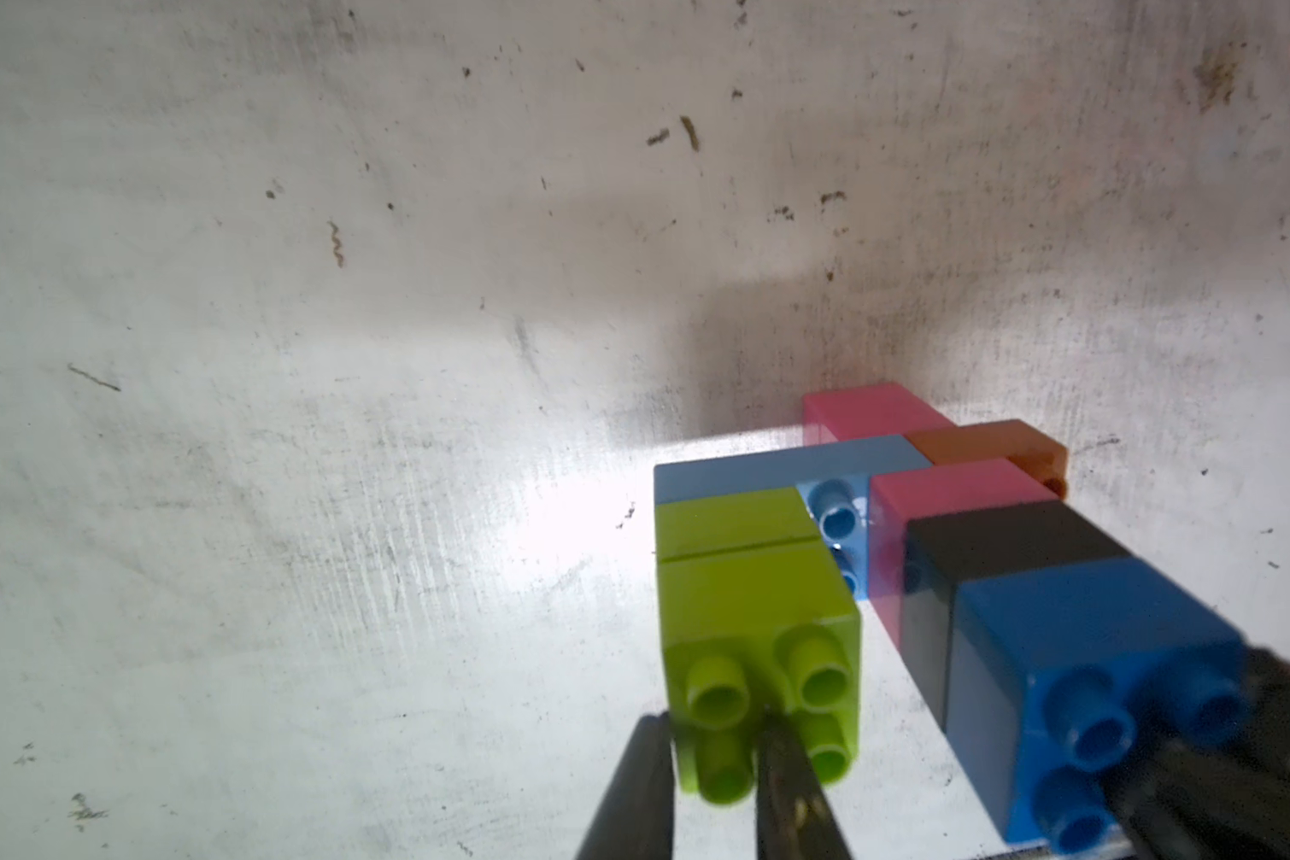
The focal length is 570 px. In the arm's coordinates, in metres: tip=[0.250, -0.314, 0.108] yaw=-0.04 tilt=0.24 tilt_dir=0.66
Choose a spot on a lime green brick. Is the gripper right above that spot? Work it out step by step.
Lime green brick: pixel (759, 517)
Going straight down, the gripper lands at: (714, 745)
Error right in the picture ≈ 0.013 m
Error up in the picture ≈ 0.026 m
Picture right, in the arm's axes = (cos(yaw), sin(yaw)) = (cos(-0.04), sin(-0.04)) = (0.999, -0.040)
Picture up, in the arm's axes = (-sin(yaw), cos(yaw)) = (0.040, 0.999)
Move = error right × picture right + error up × picture up = 0.013 × (0.999, -0.040) + 0.026 × (0.040, 0.999) = (0.014, 0.025) m
Target = tip + move = (0.250, -0.314) + (0.014, 0.025) = (0.264, -0.289) m
Distance to move = √(0.014² + 0.025²) = 0.029 m
Lined up (within 0.02 m)? 0.029 ≥ 0.02, so no
